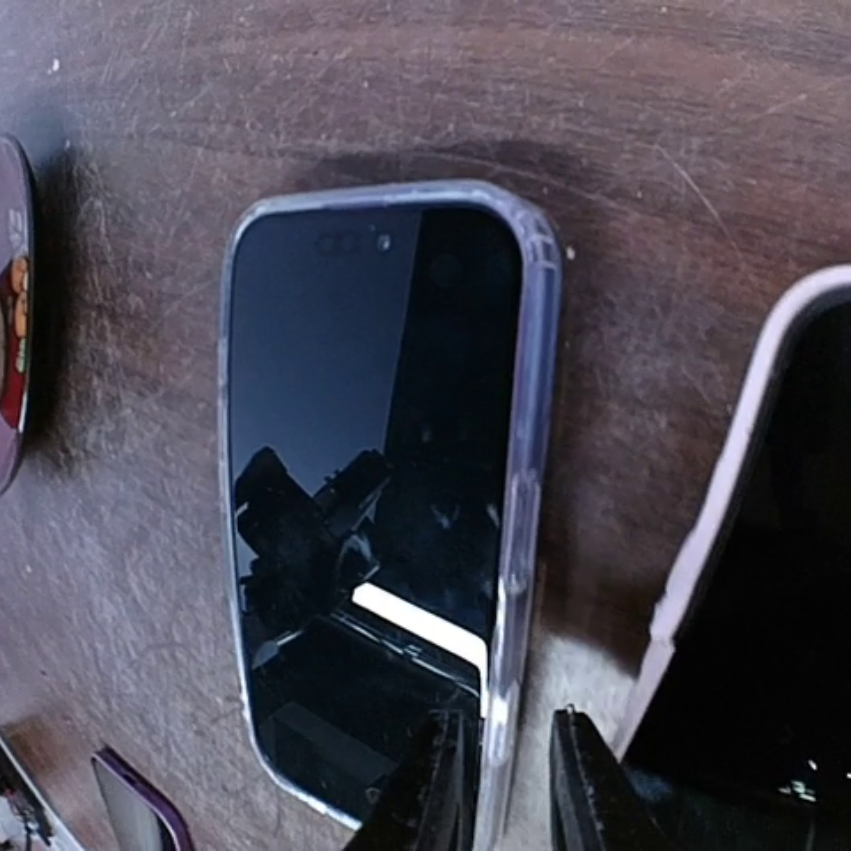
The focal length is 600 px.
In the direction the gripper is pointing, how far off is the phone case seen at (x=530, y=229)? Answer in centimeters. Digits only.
3.2
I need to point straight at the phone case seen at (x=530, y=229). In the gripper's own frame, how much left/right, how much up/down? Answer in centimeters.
right 0.4, up 7.8
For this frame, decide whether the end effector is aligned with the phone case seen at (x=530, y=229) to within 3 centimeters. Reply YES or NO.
NO
